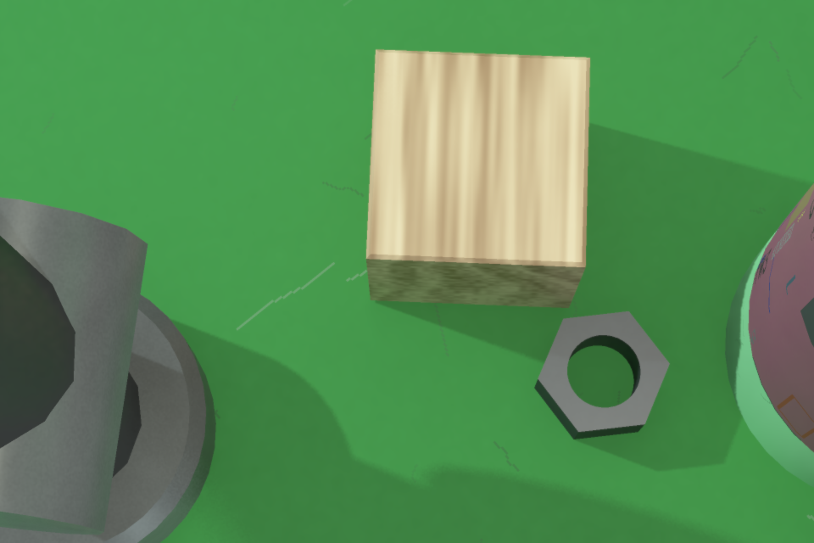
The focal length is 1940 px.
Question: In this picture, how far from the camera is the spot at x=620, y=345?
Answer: Around 54.9 cm.

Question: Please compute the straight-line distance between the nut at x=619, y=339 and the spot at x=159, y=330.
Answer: Around 12.8 cm.

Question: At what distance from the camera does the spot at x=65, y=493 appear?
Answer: Around 42.0 cm.

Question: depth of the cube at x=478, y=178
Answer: Around 51.0 cm.

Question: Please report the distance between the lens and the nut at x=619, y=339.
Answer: Around 54.3 cm.

